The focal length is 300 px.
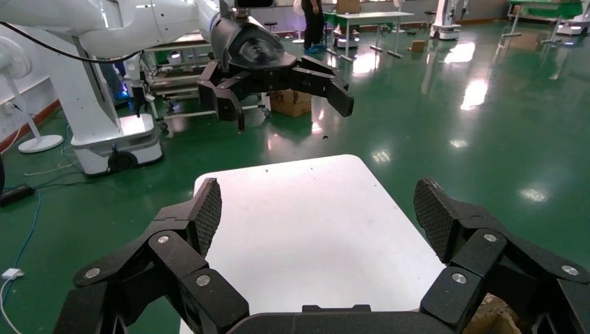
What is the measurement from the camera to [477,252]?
90 mm

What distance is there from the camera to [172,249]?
3.71 inches
